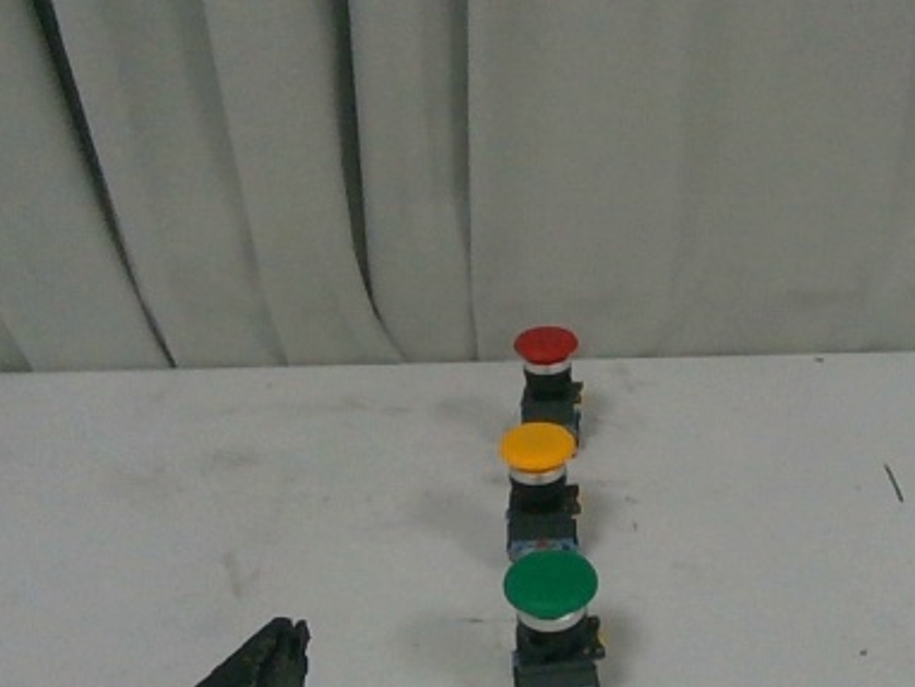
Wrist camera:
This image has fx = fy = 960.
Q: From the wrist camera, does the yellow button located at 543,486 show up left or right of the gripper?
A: The yellow button located at 543,486? left.
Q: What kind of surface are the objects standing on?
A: A flat white surface with some smudges
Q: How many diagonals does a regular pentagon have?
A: A regular pentagon has five diagonals.
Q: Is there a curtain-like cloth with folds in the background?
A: Yes, there is
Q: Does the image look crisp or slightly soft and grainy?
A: Slightly soft and grainy
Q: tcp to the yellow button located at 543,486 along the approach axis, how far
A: 12.4 inches in the pointing direction.
